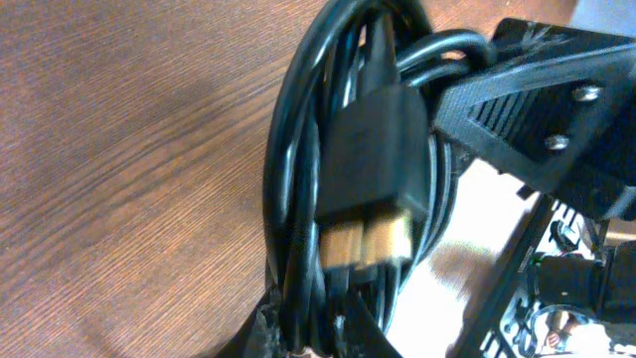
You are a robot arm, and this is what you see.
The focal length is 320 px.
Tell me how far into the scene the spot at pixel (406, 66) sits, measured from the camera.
About 10.3 centimetres.

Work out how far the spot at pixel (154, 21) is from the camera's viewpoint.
It's roughly 23.2 centimetres from the lens.

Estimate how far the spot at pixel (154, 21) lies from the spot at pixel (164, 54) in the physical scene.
2.5 centimetres or so.

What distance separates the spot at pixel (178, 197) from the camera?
The spot at pixel (178, 197) sits about 22.8 centimetres away.

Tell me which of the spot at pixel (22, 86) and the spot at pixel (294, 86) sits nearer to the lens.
The spot at pixel (294, 86) is nearer.

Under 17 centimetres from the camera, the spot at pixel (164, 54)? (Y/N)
N

